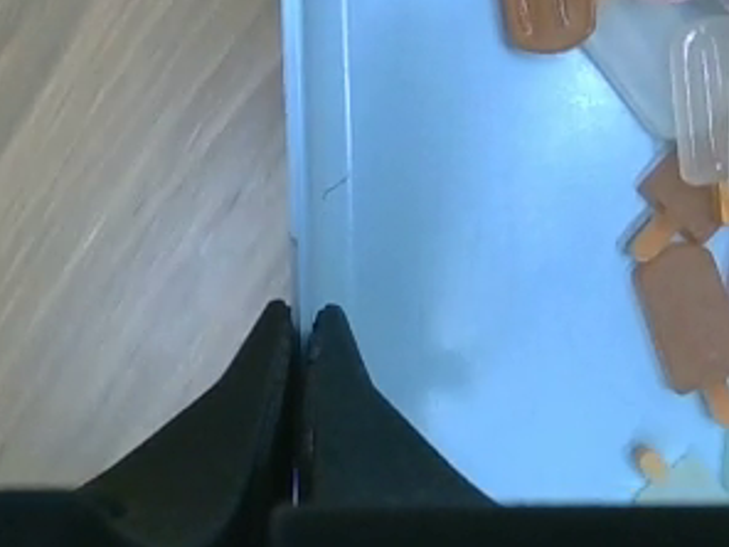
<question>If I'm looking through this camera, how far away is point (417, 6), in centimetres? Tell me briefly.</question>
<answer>Point (417, 6) lies at roughly 16.1 centimetres from the camera.</answer>
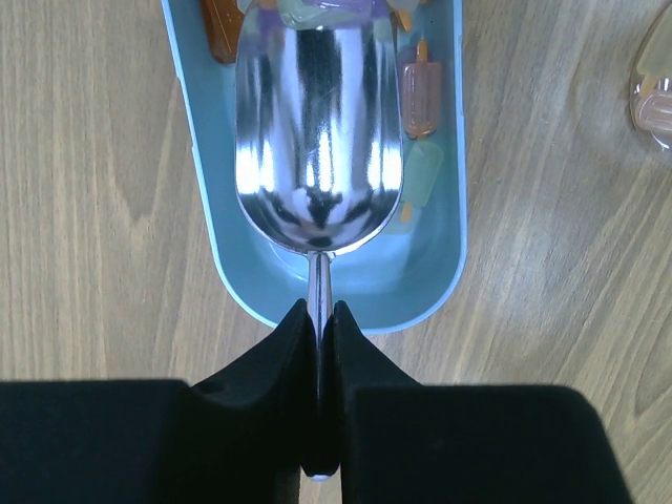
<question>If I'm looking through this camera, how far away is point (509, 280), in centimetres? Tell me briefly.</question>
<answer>Point (509, 280) lies at roughly 20.0 centimetres from the camera.</answer>
